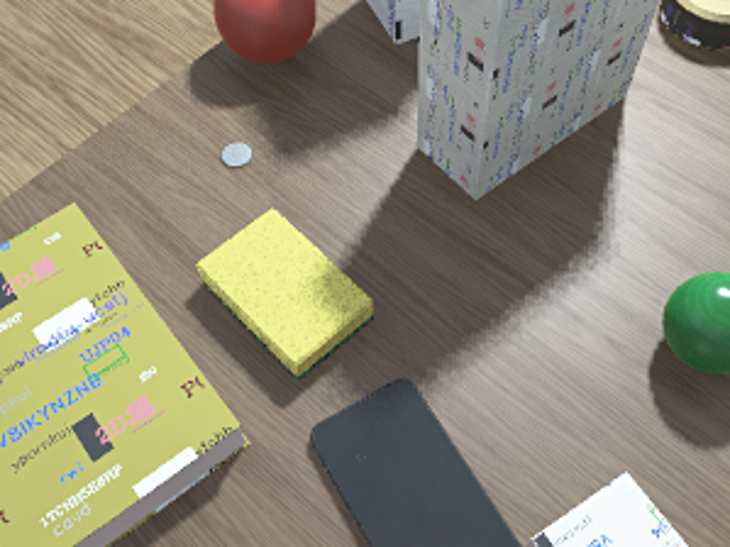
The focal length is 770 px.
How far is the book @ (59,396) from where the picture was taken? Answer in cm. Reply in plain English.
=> 46 centimetres.
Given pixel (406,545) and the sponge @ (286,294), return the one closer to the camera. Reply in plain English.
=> Pixel (406,545) is nearer.
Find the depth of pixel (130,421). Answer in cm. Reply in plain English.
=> That's 45 centimetres.
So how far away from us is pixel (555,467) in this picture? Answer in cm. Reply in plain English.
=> Approximately 46 centimetres.
